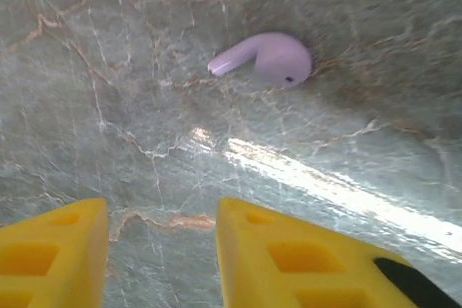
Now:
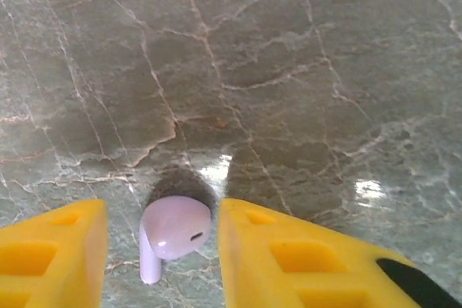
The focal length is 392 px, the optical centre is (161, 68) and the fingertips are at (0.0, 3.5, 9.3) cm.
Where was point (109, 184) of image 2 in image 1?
[206, 4]
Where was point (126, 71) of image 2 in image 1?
out of view
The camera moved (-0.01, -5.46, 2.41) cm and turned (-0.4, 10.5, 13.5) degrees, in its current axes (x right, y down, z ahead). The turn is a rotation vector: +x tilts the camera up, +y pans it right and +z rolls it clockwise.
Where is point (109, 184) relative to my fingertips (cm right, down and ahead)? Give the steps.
In image 1: (206, 4)
Lens distortion: small
With the camera's turn undone = (206, 4) rotated by (0.4, -10.5, -13.5) degrees = (118, 1)
Parallax in y = 1 - 184 = -183 px
Pixels from centre = 1 - 68 = -67 px
Depth = (focal length · move down - pixels from centre · move ahead) / parallax = (392 · (-5.46) - (-67) · 2.41) / (-183) = (-2140.32 - (-161.47)) / (-183) = -1978.85 / (-183) = 10.8 cm
Right of the camera = (x - centre x) · depth / focal length = (109 - 161) · 10.8 / 392 = -1.4 cm
Down from the camera = (y - centre y) · depth / focal length = (184 - 68) · 10.8 / 392 = 3.2 cm
From the fingertips = (right, down, depth) - fingertips = (-1.4, 3.2, 10.8) - (0.0, 3.5, 9.3) = (-1.4, -0.3, 1.5) cm
Between the fingers? maybe
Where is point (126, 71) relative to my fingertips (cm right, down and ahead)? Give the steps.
In image 1: out of view, so can't triangulate
Estimated depth ≈ 9.4 cm
Right of the camera = (x - centre x) · depth / focal length = (126 - 161) · 9.4 / 392 = -0.8 cm
Down from the camera = (y - centre y) · depth / focal length = (71 - 68) · 9.4 / 392 = 0.1 cm
From the fingertips = (right, down, depth) - fingertips = (-0.8, 0.1, 9.4) - (0.0, 3.5, 9.3) = (-0.8, -3.4, 0.1) cm
Between the fingers? no
